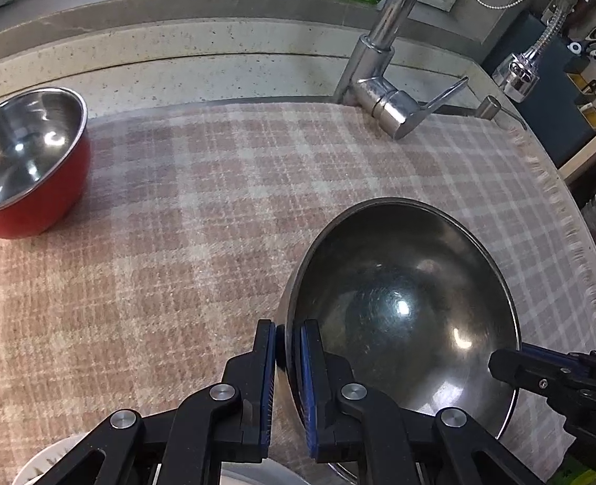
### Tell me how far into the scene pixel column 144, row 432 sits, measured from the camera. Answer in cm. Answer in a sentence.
I'd say 6.2 cm.

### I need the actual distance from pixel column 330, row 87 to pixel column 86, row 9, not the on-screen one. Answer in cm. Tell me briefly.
~30.6 cm

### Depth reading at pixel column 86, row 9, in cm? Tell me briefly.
Depth: 22.2 cm.

